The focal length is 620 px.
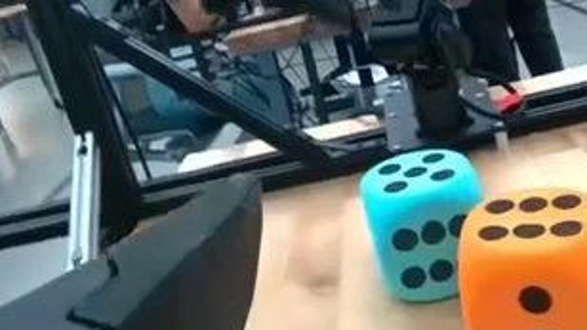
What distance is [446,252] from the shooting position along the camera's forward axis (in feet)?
1.342

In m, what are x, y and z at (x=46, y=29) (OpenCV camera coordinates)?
(-0.242, -0.136, 0.641)

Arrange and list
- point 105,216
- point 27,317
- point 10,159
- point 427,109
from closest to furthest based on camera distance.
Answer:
1. point 27,317
2. point 427,109
3. point 105,216
4. point 10,159

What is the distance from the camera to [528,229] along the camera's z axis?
0.323 meters

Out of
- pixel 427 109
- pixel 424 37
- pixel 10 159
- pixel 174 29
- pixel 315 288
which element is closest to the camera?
pixel 315 288

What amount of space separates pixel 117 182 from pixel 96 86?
0.105 meters

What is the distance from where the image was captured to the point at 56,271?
0.669m

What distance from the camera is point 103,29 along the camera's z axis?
64.1 cm

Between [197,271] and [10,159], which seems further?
[10,159]

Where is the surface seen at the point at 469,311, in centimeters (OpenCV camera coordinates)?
(9.5, 7.8, 33.2)

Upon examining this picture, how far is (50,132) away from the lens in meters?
4.302

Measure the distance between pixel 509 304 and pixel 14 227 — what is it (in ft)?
1.967

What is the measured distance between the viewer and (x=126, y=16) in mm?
1857

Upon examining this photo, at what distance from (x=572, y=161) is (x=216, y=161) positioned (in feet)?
1.374

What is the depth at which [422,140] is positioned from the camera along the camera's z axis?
638 mm

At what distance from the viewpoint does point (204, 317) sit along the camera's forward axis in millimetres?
84

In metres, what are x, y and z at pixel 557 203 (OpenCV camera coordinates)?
(0.149, 0.022, 0.338)

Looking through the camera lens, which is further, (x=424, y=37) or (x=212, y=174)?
(x=212, y=174)

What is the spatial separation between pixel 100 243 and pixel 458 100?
400mm

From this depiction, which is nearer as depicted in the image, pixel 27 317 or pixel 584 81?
pixel 27 317

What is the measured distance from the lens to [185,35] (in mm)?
2072

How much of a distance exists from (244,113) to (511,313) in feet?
1.311

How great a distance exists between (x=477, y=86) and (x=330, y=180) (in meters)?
0.189
